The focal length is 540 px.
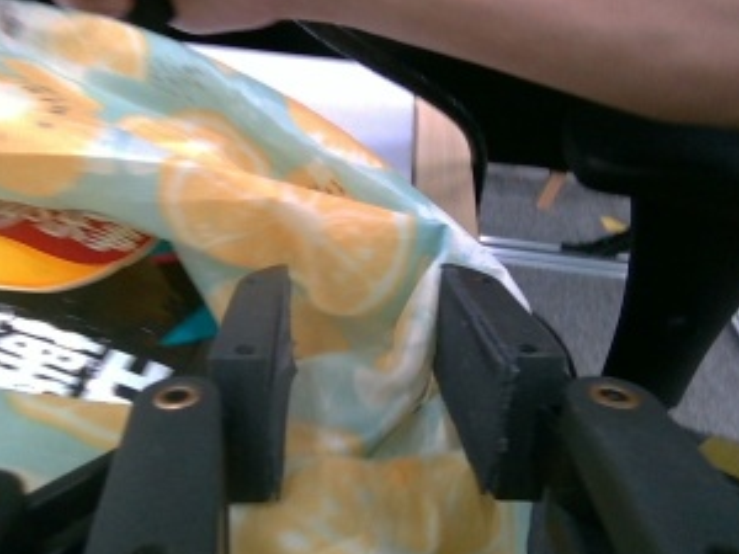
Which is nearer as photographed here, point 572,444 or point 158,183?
point 572,444

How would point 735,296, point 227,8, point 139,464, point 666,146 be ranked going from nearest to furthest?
point 139,464 → point 227,8 → point 666,146 → point 735,296

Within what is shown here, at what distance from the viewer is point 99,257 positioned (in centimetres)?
13.6

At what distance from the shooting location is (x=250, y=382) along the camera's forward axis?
73 mm

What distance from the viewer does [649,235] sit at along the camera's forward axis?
1.214ft

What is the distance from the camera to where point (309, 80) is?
0.376 meters

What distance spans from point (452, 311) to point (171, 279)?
0.247ft

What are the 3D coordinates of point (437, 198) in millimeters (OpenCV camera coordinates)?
(37, -44, 304)

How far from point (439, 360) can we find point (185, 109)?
0.328 feet

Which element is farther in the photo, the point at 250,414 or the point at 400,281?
the point at 400,281

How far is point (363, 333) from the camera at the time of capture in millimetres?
115

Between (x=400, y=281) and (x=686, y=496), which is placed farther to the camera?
(x=400, y=281)

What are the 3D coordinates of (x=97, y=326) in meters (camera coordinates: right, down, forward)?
(-0.059, 0.011, 0.111)

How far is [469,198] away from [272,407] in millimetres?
255

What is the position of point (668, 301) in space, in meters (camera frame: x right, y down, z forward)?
(0.209, 0.017, 0.399)

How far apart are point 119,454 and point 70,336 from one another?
0.062m

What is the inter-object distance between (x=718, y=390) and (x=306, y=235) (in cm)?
132.9

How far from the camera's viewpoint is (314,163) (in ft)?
0.473

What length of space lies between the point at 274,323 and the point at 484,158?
0.966ft

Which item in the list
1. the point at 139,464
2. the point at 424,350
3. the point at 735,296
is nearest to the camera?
the point at 139,464

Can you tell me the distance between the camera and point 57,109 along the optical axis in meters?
0.130

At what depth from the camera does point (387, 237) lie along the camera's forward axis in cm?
11.4

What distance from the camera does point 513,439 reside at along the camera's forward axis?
3.08 inches
